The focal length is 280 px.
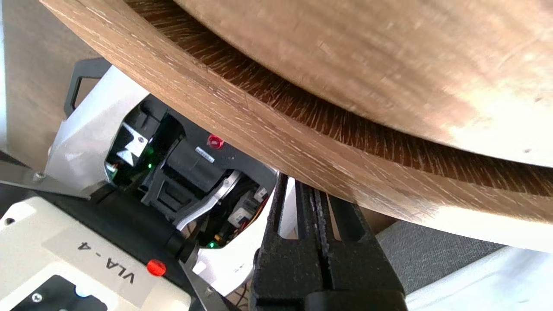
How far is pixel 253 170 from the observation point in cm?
52.5

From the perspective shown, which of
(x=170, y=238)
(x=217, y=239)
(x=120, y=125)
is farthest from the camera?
(x=217, y=239)

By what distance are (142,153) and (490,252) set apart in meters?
0.667

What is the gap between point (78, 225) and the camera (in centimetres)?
27.0

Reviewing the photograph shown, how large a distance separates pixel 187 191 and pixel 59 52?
56.9 centimetres

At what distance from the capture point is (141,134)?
57.8 centimetres

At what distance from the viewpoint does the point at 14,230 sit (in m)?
0.224

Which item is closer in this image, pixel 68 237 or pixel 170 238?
pixel 68 237

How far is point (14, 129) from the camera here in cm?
99.2

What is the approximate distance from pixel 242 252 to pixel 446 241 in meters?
0.412

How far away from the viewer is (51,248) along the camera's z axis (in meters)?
0.234

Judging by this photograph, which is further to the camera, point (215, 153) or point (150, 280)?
point (215, 153)

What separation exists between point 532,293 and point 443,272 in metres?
0.124

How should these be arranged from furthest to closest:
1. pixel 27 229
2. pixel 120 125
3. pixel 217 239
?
pixel 217 239 > pixel 120 125 > pixel 27 229

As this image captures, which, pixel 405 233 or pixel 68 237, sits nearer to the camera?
pixel 68 237

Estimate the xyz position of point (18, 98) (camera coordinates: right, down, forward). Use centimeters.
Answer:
(-84.3, -19.1, 90.0)

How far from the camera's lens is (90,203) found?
315 mm

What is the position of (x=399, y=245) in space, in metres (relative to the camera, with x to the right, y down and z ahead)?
(0.263, 0.191, 0.596)

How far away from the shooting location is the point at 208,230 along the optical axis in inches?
28.84

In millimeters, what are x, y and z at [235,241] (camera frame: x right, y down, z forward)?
(-93, 188, 619)

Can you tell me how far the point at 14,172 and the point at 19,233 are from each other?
7.8cm

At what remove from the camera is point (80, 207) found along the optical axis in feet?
0.958

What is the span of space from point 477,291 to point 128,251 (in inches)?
18.39
